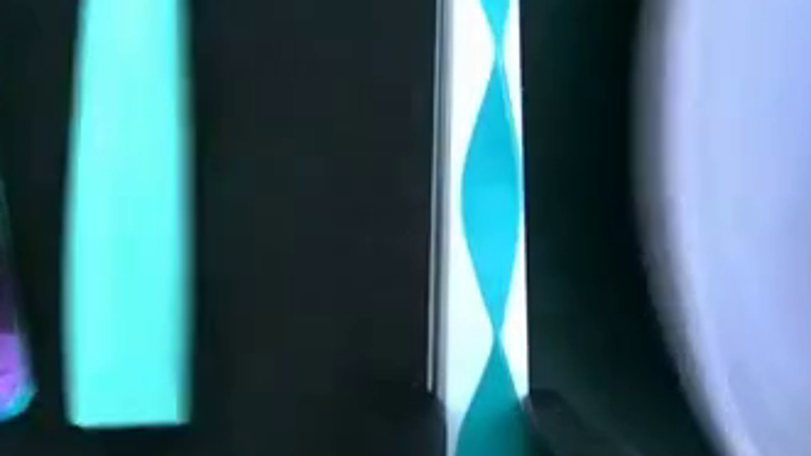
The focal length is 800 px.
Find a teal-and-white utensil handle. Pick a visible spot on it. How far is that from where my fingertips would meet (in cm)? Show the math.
Where the fingertips would meet: pixel (490, 431), depth ~ 11.0 cm
Teal-and-white utensil handle: pixel (479, 246), depth ~ 11.7 cm
Ahead = object depth - fingertip depth = 11.7 - 11.0 = 0.7 cm
Right of the fingertips ~ -0.1 cm
Down from the fingertips ~ -2.6 cm
Distance = sqrt(ahead**2 + right**2 + down**2) = sqrt(0.7**2 + (-0.1)**2 + (-2.6)**2) = 2.7 cm
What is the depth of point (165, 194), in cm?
13.5
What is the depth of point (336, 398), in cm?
15.7
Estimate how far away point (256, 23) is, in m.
0.15
